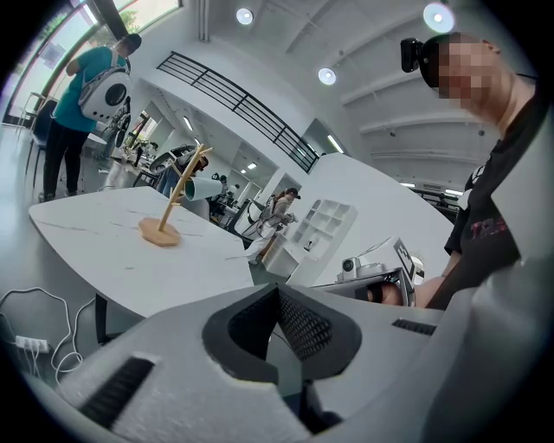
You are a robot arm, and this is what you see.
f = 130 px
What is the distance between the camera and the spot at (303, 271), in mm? It's about 2039mm away.
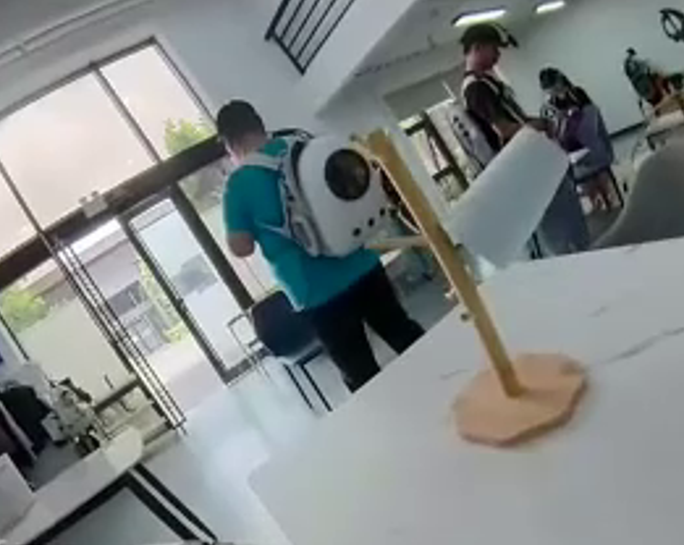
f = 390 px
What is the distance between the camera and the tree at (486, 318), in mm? It's about 449mm away.
